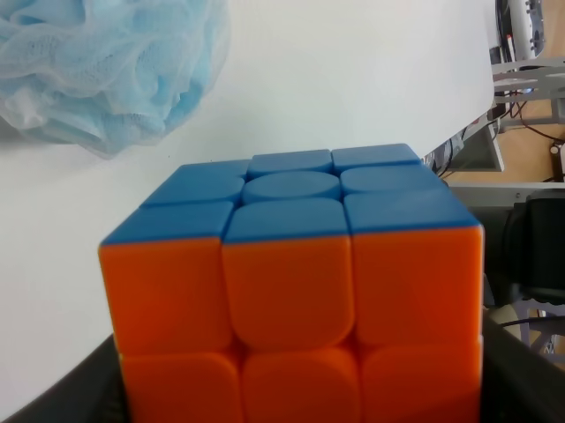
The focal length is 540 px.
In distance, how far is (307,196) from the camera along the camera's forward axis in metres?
0.094

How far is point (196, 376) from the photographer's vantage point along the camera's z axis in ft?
0.265

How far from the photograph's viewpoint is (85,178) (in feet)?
1.198

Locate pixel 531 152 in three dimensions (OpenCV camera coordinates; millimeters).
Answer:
(1028, -250, 2274)

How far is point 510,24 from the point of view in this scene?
126.0 cm

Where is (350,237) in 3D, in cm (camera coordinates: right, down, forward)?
(0.9, 0.4, 7.6)

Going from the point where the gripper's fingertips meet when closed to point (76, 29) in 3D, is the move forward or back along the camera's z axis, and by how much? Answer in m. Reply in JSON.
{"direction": "forward", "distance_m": 0.128}

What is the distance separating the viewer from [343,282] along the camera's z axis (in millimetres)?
75

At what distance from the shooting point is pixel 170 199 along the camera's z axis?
9.5 cm

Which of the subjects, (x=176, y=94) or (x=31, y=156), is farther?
(x=31, y=156)

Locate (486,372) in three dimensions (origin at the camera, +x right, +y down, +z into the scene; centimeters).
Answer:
(3.0, 2.4, 8.1)

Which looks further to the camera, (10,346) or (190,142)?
(190,142)

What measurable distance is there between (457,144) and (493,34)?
1.054 ft

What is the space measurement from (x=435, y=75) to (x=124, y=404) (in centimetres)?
67.6

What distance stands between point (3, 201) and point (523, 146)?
7.290ft

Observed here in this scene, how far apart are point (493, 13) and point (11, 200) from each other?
1193mm

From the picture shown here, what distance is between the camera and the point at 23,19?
0.815ft

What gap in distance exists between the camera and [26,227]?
33.9 cm

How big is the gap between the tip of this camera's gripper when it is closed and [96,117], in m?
0.203

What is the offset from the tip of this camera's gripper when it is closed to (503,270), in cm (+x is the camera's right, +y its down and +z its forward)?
(18.9, 2.3, 35.8)

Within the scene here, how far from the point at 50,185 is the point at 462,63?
584mm

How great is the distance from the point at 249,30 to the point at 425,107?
0.296 meters

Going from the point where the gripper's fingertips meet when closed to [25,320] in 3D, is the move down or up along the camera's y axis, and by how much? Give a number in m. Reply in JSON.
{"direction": "down", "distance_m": 0.040}

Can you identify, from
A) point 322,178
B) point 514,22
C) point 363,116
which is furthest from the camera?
point 514,22

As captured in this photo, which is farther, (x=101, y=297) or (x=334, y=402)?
(x=101, y=297)

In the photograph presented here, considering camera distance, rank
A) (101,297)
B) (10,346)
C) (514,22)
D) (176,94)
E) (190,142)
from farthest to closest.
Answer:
(514,22) > (190,142) > (101,297) > (10,346) > (176,94)

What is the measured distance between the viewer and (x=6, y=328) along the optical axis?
0.333m
